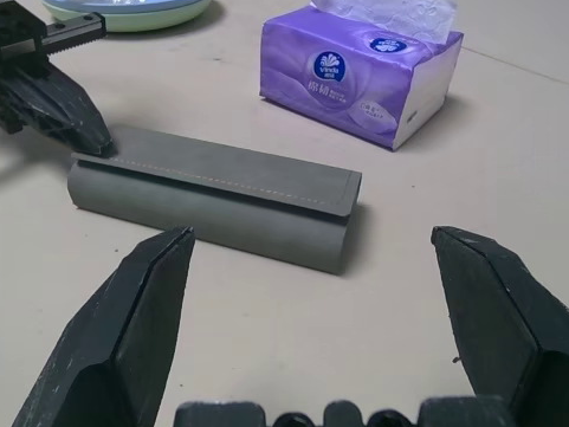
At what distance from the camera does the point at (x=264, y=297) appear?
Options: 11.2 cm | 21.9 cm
21.9 cm
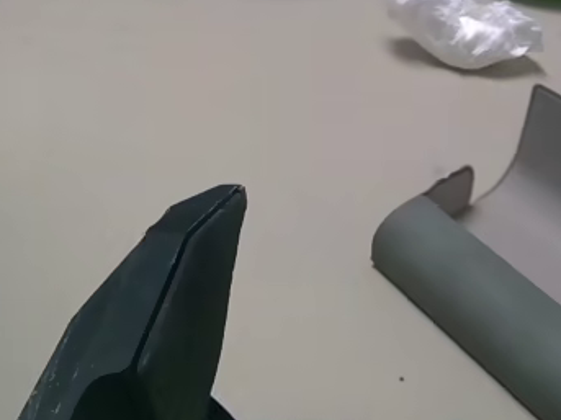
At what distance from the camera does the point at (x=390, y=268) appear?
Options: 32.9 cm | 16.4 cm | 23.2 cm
23.2 cm
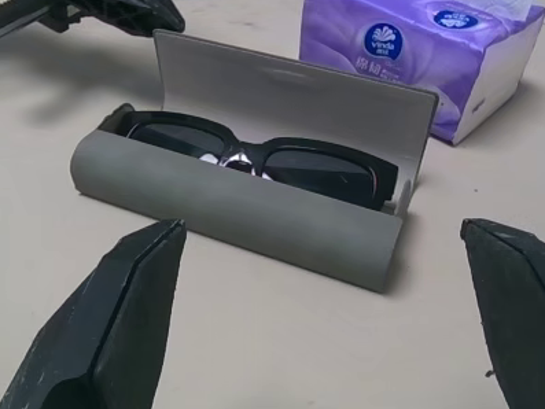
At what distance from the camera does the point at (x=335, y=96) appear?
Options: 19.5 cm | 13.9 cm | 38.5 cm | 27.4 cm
27.4 cm
